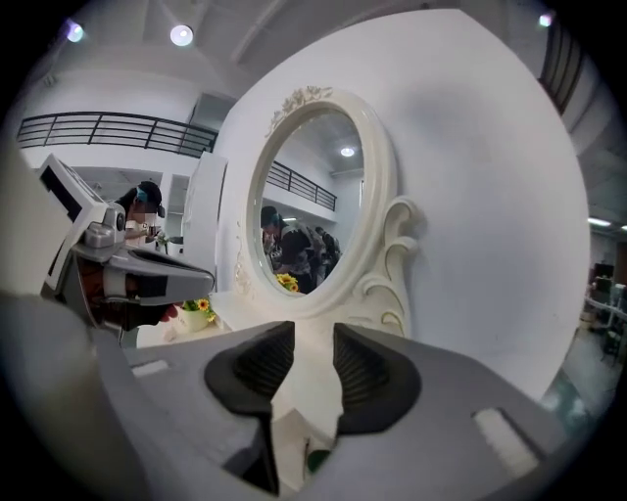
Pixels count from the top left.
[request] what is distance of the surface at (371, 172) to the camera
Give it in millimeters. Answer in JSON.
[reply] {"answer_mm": 225}
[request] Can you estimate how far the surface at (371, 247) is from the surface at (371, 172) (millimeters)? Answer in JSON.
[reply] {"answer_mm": 127}
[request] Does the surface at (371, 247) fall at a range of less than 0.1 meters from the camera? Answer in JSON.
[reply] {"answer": false}
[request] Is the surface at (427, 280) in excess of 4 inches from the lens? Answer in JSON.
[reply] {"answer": true}
